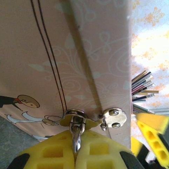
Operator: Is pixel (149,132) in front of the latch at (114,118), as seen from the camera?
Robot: Nope.
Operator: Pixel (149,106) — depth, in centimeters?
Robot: 80.6 centimeters.
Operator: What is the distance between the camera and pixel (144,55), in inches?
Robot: 21.6 inches.
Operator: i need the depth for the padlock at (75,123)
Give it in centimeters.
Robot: 8.0 centimeters.
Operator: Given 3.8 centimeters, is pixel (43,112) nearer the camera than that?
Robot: Nope.
